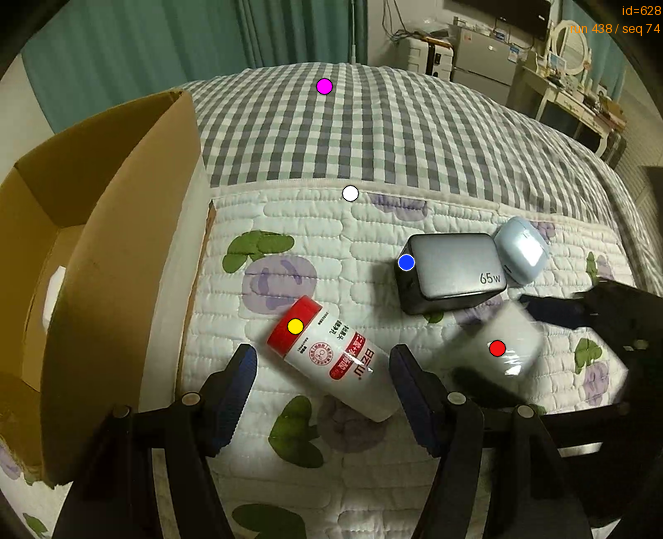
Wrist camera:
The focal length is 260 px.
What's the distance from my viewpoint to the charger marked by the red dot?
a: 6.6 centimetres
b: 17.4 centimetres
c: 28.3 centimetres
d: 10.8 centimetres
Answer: d
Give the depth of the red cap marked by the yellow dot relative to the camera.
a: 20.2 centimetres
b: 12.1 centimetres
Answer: b
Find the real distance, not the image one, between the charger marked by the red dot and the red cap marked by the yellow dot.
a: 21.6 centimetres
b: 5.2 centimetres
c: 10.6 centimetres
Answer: c
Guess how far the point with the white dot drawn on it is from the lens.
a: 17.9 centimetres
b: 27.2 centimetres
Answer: a
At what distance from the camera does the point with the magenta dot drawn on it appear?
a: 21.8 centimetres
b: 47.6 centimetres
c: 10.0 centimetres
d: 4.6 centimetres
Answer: a
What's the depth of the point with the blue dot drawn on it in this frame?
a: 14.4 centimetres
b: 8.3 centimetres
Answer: a
